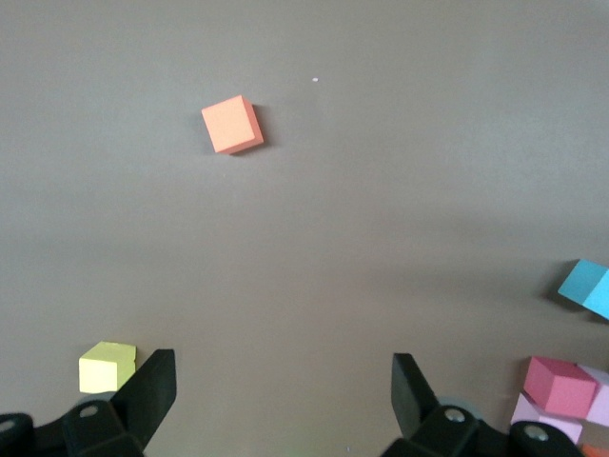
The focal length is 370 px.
[INFO] lens-to-spot at <179, 167> distance (inches): 22.7
[INFO] the spot at <379, 87> minus the spot at <112, 422> depth (inches): 17.2
[INFO] range to the spot at <364, 236> (inches): 22.6
